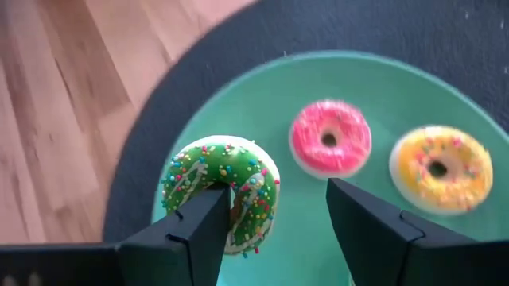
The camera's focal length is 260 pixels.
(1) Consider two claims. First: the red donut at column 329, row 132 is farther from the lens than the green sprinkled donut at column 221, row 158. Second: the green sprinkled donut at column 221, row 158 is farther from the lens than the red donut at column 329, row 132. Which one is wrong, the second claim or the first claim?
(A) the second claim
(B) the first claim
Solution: (A)
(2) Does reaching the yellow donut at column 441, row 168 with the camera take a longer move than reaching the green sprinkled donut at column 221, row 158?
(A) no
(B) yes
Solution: (B)
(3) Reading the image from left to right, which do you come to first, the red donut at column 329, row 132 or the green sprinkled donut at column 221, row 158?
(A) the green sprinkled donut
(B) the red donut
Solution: (A)
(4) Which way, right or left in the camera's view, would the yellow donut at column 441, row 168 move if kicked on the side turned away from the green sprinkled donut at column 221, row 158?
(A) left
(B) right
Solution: (A)
